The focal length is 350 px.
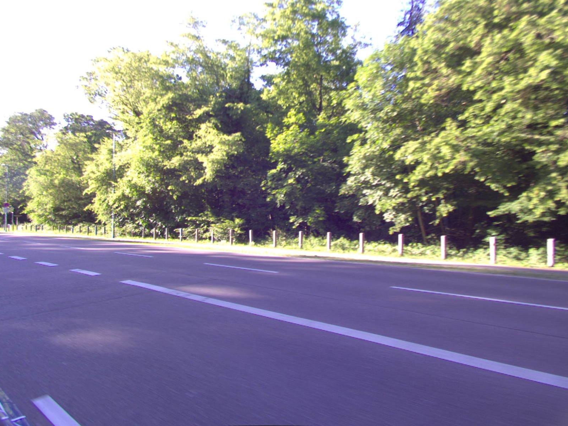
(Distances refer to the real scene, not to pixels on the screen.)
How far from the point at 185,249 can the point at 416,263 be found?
9.32m

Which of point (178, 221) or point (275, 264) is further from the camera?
point (178, 221)

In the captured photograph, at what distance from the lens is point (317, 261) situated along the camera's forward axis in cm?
1095

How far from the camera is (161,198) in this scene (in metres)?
26.3

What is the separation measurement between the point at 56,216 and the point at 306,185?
32.4 metres

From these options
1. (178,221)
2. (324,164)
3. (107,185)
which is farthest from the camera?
(107,185)

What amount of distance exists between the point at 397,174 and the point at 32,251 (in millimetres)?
15200

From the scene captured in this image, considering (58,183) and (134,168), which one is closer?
(134,168)

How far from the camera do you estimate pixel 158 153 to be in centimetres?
2309

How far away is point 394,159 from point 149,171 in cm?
1502

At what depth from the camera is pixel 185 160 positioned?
2048 cm

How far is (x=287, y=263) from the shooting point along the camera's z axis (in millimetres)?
10584

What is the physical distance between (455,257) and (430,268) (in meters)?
4.98

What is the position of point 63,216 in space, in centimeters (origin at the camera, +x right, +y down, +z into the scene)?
(-2655, 36, 4166)

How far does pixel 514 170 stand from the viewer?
471 inches

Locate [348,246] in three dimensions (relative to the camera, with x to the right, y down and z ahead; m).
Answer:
(3.10, 1.59, 17.24)

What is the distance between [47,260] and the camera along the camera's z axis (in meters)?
11.5

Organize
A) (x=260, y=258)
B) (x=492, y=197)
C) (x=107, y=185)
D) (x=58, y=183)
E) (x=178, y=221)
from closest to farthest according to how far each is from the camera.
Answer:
(x=260, y=258), (x=492, y=197), (x=178, y=221), (x=107, y=185), (x=58, y=183)

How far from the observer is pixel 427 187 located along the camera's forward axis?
13393 millimetres

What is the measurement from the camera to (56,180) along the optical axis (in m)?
33.1

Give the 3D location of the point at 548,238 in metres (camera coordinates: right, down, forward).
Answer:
(10.10, 0.94, 13.96)

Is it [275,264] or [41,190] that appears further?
[41,190]

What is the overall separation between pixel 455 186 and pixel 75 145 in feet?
126
